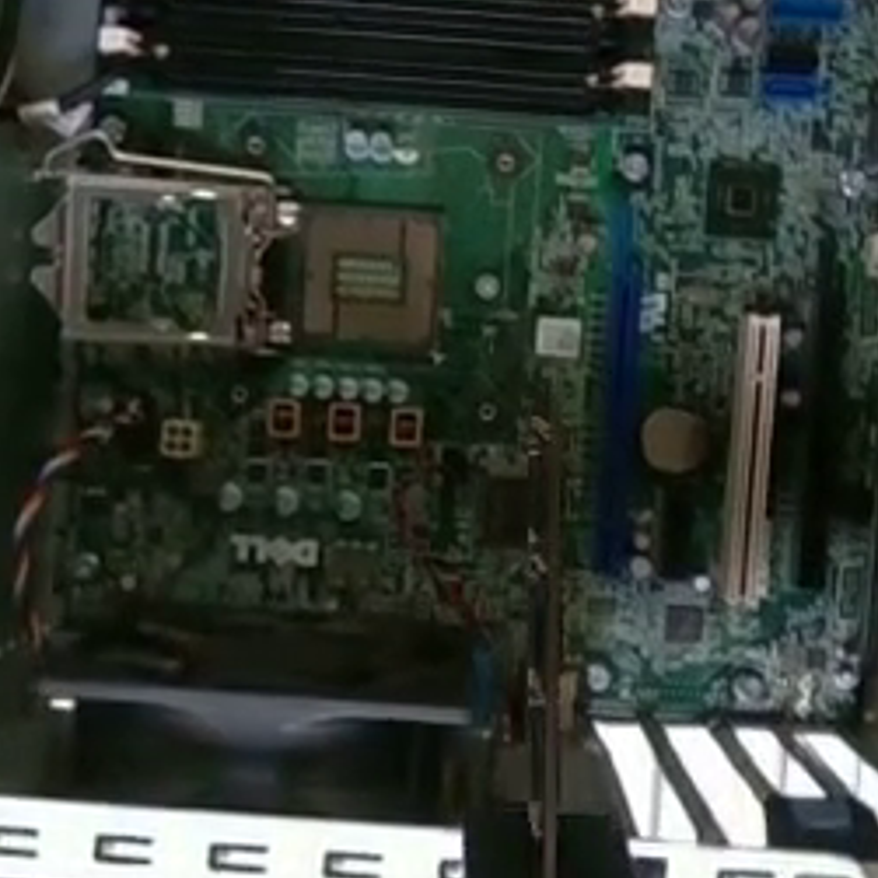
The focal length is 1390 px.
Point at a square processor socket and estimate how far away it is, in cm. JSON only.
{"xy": [369, 257], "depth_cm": 41.5}
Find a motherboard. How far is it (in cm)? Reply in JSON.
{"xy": [425, 190], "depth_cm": 41.6}
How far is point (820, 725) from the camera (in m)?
0.426
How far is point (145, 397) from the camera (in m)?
0.416
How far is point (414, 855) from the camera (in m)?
0.264
